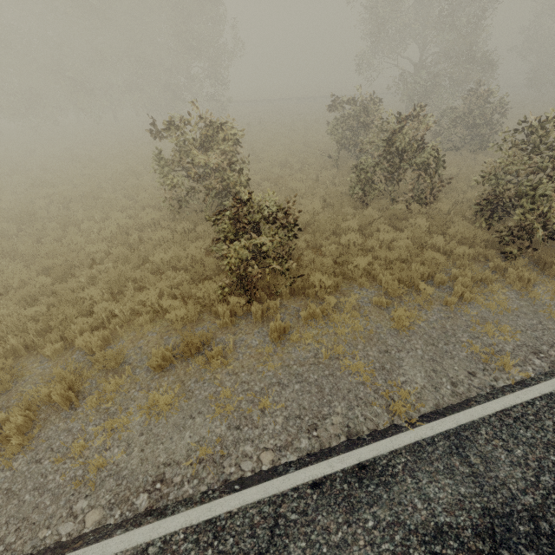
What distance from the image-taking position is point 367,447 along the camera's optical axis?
405cm

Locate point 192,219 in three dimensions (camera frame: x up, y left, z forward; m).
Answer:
(2.08, 3.05, 10.00)

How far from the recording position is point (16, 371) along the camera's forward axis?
18.1 feet

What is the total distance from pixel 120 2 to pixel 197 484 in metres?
31.6

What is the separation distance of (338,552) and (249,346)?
338cm

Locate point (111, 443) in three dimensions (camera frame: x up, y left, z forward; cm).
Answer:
(-261, 261, 436)

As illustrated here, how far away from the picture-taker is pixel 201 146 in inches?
357

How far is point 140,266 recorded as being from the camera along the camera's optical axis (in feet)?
27.6

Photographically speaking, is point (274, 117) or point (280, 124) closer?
point (280, 124)

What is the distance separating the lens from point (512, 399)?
4539mm

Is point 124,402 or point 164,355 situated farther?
point 164,355

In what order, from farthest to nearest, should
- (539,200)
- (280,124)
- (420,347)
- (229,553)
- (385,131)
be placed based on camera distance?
(280,124) → (385,131) → (539,200) → (420,347) → (229,553)

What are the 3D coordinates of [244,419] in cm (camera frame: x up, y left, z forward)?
(-234, 54, 459)

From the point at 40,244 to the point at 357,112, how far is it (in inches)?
551

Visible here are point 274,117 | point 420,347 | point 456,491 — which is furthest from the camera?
point 274,117

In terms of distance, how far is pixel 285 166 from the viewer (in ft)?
52.5

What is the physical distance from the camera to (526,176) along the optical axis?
791cm

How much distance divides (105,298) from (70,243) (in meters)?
3.72

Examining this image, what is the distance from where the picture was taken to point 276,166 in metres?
15.8

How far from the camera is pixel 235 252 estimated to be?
20.4 feet

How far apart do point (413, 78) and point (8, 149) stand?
104ft

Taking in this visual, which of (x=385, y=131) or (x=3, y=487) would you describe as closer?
(x=3, y=487)

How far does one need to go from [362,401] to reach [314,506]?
1768mm
